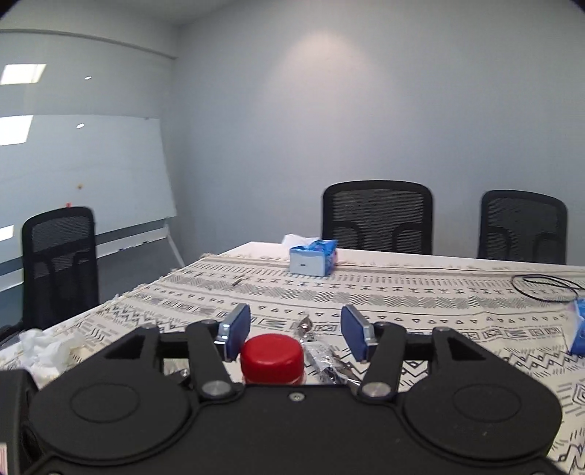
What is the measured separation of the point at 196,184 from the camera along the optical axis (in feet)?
7.25

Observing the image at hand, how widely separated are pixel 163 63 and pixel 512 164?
3132 millimetres

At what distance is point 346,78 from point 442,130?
0.73 meters

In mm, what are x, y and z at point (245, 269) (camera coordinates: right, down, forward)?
(-160, 67, 845)

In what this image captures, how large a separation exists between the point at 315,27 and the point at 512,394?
2.29m

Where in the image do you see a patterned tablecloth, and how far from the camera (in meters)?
(402, 292), 0.622 meters

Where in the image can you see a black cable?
[544,287]

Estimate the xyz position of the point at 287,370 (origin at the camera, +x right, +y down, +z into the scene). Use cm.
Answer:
(-0.4, 5.2, 10.8)

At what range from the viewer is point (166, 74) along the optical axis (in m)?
2.14

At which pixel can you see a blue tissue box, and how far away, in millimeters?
(313,257), 750 millimeters

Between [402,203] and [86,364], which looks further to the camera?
[402,203]

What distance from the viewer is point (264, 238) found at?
6.771 ft

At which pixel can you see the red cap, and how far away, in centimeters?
[272, 358], 11.0 centimeters

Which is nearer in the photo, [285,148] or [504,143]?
[504,143]

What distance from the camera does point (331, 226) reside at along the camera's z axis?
114.5 centimetres

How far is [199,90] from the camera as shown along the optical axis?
2043 millimetres

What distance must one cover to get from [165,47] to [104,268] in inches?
88.49

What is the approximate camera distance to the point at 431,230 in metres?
0.97

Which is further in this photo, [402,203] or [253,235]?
[253,235]

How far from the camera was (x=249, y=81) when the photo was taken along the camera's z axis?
6.108 ft

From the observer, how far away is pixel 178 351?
0.09m
